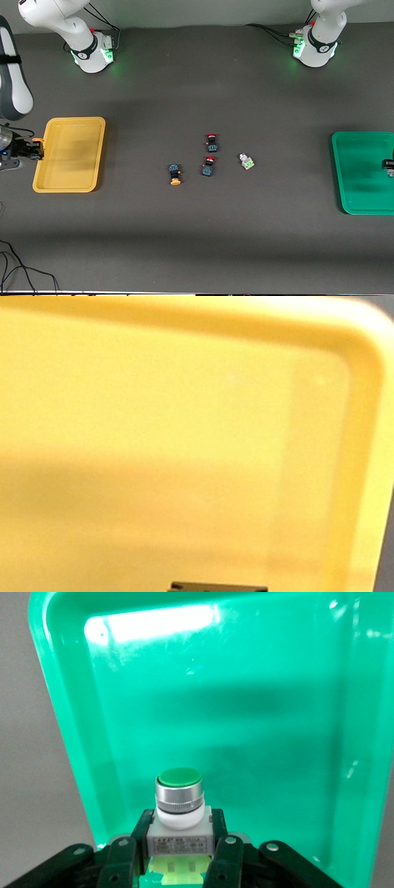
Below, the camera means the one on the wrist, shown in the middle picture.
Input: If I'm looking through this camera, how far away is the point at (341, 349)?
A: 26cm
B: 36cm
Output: A
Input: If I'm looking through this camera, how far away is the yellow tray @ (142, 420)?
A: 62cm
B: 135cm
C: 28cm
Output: C
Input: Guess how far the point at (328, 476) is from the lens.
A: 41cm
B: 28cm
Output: B
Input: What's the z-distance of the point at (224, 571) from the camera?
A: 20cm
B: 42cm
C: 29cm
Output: C
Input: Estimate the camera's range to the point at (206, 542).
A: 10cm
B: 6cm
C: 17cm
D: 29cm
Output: D
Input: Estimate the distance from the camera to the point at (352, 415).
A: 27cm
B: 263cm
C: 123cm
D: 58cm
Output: A
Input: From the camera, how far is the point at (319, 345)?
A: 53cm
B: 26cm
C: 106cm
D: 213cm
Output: B
